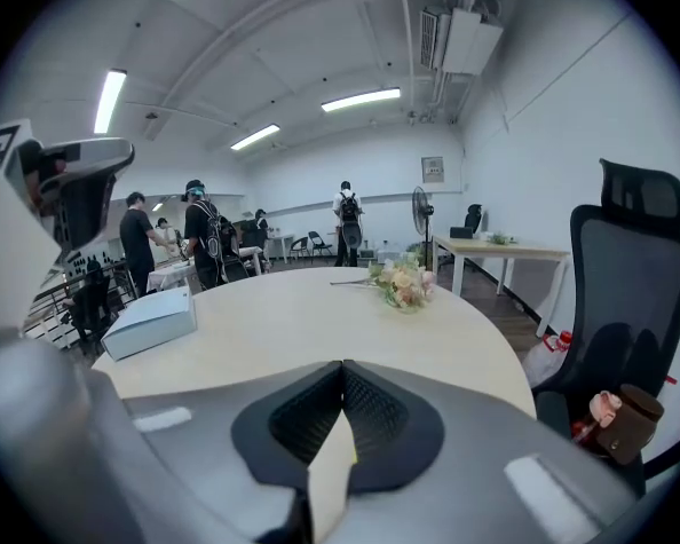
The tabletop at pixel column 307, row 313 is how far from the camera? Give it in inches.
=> 16.3 inches
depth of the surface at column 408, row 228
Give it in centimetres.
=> 412.3 centimetres
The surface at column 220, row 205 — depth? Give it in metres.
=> 4.369 metres
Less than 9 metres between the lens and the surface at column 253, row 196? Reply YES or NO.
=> YES
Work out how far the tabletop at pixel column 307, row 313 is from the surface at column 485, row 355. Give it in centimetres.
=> 37.2 centimetres
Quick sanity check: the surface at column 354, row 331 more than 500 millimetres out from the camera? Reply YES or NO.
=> NO
